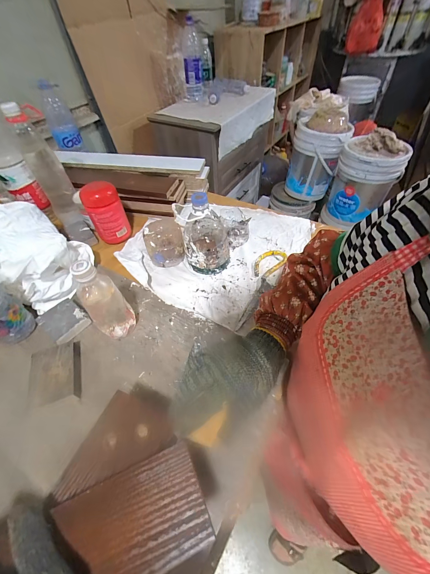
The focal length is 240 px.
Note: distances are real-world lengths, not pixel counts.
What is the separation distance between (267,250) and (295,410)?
0.383m

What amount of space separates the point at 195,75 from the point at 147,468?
1668mm

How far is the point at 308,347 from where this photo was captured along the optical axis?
11.22 inches

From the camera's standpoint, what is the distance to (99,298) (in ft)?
1.217

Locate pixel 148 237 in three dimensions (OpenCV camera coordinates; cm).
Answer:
(-14.4, -10.7, 52.3)

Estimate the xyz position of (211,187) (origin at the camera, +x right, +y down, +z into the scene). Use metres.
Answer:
(-0.021, -0.558, 1.348)

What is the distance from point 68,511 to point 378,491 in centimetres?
27.5

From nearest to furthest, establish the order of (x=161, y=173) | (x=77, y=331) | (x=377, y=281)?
(x=377, y=281), (x=77, y=331), (x=161, y=173)

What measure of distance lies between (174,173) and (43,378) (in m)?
0.584

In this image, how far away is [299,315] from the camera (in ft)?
1.064

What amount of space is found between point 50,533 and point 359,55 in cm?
231.1

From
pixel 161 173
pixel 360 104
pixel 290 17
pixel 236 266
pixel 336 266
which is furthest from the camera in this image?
pixel 360 104

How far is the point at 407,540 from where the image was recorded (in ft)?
0.538

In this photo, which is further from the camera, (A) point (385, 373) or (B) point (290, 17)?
(B) point (290, 17)

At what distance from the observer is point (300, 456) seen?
0.886 feet

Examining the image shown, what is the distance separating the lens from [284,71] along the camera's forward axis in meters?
1.406

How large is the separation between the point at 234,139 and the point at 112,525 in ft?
4.483

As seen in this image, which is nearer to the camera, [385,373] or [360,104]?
[385,373]

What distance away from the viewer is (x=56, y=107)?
3.050 feet

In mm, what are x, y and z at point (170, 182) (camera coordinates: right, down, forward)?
(-123, -288, 666)

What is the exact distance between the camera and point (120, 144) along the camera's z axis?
4.125 feet

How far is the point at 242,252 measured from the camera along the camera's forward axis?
59.2 cm

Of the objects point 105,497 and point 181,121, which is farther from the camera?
point 181,121
